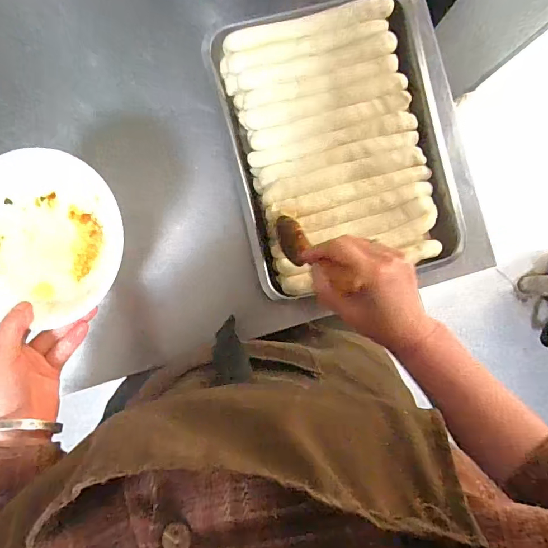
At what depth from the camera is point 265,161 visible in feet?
1.661

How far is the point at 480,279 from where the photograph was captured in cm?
141.4

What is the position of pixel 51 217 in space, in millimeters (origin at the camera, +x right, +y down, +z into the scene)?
(-197, -50, 366)

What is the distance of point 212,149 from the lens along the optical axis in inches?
21.14

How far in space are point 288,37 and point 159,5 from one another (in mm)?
289

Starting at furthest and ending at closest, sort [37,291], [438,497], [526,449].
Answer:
[37,291] → [526,449] → [438,497]

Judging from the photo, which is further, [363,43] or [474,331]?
[474,331]

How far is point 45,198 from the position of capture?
1.198ft

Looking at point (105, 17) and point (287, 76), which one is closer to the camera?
point (287, 76)

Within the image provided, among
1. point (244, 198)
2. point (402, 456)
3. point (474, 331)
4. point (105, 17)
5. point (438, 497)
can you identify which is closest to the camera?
point (438, 497)

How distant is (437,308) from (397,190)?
114.2 centimetres

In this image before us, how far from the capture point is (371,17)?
502 mm

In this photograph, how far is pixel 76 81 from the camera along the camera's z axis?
745 millimetres

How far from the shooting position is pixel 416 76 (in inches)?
20.38

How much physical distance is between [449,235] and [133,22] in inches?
23.59

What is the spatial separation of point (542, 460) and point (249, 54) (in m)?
0.494

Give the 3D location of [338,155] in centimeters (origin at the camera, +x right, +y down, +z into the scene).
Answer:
(7.6, -14.1, 50.7)

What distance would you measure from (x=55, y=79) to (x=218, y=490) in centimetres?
81.4

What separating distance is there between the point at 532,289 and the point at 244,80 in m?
1.193

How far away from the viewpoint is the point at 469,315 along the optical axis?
1438mm

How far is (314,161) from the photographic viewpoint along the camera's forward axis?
50.8 cm

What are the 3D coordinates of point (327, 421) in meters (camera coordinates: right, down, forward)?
(0.026, 0.073, 0.206)

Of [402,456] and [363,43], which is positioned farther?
[363,43]
